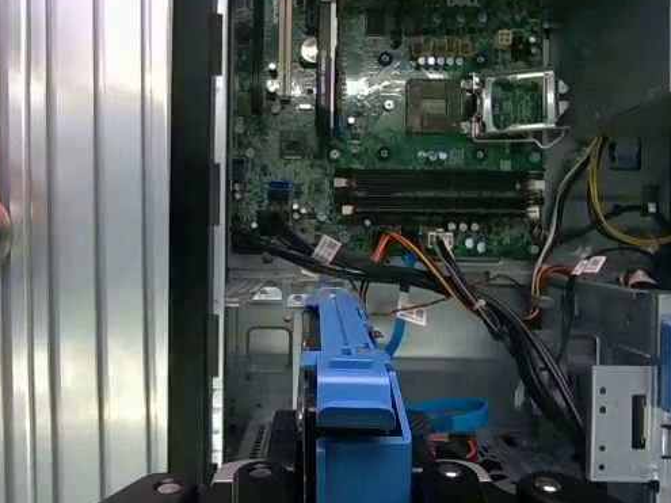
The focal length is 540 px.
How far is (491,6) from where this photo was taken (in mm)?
418

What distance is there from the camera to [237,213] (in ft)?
1.355

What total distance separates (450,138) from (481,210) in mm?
61

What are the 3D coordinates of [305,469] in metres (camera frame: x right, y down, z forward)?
(-0.007, 0.052, 0.129)

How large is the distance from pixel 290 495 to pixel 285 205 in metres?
0.324

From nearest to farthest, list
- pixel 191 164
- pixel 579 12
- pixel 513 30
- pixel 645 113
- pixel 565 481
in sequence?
pixel 565 481 → pixel 191 164 → pixel 645 113 → pixel 579 12 → pixel 513 30

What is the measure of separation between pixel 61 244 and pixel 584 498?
0.429 meters

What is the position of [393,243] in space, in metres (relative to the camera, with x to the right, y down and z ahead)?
(0.042, -0.006, 0.393)

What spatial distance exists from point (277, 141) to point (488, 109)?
0.164 meters

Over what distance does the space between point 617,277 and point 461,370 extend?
139 millimetres

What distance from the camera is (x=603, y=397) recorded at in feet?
0.944

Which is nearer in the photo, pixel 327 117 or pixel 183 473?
pixel 183 473

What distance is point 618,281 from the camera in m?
0.375

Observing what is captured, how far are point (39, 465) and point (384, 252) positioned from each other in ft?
1.097

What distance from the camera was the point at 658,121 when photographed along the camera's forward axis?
1.159 ft

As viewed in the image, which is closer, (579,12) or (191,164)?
(191,164)

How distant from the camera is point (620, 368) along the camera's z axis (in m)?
0.286

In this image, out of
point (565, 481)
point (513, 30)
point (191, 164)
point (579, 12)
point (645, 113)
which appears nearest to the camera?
point (565, 481)

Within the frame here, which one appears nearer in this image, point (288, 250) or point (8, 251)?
point (288, 250)

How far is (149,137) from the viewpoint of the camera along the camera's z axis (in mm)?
433

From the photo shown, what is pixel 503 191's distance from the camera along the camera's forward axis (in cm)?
42.0

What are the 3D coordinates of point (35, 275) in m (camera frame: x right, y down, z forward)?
(-0.248, 0.020, 0.433)

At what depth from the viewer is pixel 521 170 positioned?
0.423 m
